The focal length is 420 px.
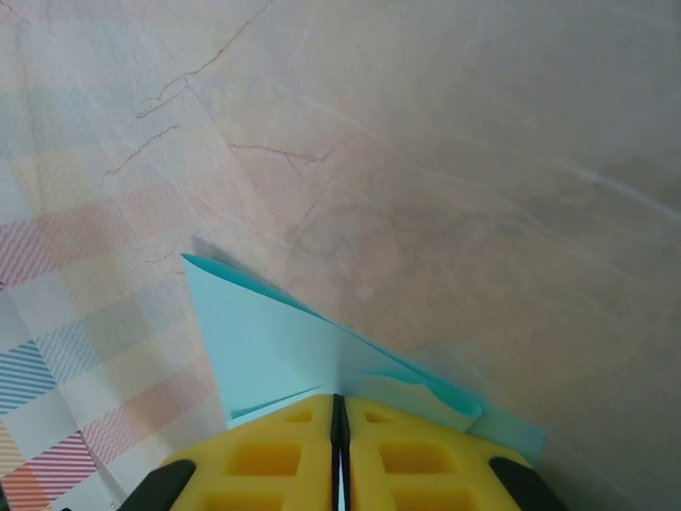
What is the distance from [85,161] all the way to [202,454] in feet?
0.418

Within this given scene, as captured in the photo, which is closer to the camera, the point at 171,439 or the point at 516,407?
the point at 516,407

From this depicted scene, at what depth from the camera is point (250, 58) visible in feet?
0.235

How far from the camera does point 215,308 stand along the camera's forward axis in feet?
0.372

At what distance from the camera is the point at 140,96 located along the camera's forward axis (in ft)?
0.337

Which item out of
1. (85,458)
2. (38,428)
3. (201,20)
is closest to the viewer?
(201,20)

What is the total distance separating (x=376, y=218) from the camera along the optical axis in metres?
0.067

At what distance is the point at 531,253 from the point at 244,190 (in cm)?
5.9

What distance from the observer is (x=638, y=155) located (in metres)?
0.040

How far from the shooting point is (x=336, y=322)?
84 millimetres

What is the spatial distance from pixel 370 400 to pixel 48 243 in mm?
248

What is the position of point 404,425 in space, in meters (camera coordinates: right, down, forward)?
(0.012, 0.029, 0.073)

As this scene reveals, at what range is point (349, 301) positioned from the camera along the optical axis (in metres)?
0.079

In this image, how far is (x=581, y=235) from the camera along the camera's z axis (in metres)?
0.047

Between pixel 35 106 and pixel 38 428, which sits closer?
pixel 35 106

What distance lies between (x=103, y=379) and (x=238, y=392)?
0.770 ft

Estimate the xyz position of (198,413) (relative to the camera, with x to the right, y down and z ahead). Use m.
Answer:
(-0.058, 0.066, 0.175)

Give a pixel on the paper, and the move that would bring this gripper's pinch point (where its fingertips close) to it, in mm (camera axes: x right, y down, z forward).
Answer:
(267, 335), offset (-18, -16, 10)
